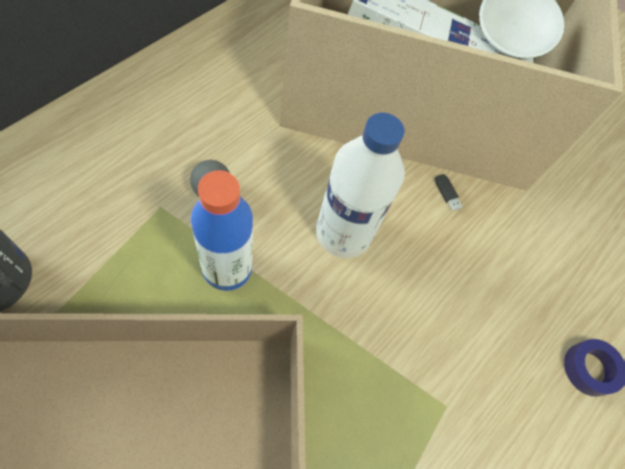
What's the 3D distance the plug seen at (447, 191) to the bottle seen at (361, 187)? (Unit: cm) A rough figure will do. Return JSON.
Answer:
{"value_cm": 20}
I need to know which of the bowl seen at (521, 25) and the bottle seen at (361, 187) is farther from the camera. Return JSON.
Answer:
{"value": "bowl"}
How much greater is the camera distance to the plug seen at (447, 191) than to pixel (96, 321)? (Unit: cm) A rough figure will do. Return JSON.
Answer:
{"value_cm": 16}
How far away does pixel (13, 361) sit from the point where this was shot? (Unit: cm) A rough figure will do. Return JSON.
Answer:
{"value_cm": 44}
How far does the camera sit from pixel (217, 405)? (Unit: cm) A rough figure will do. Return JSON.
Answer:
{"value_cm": 45}
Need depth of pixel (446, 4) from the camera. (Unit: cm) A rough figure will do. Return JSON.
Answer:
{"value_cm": 62}
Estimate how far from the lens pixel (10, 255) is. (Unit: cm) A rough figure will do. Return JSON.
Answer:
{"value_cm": 43}
